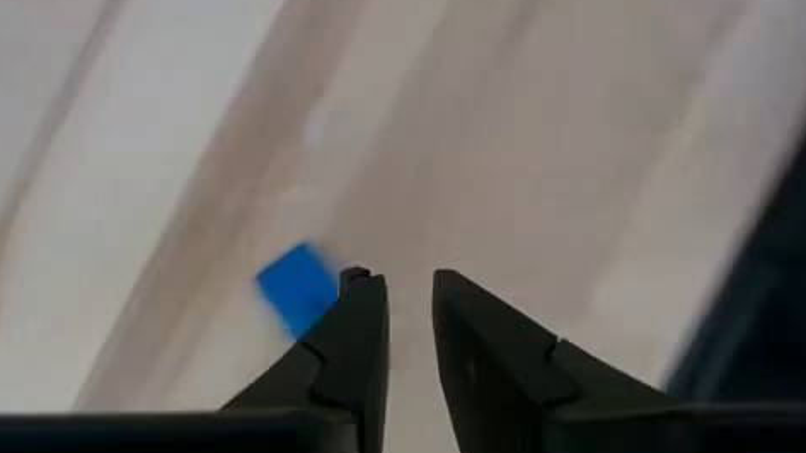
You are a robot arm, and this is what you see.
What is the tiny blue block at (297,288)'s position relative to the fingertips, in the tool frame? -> left: 0.029 meters / down: 0.035 meters / forward: 0.059 meters
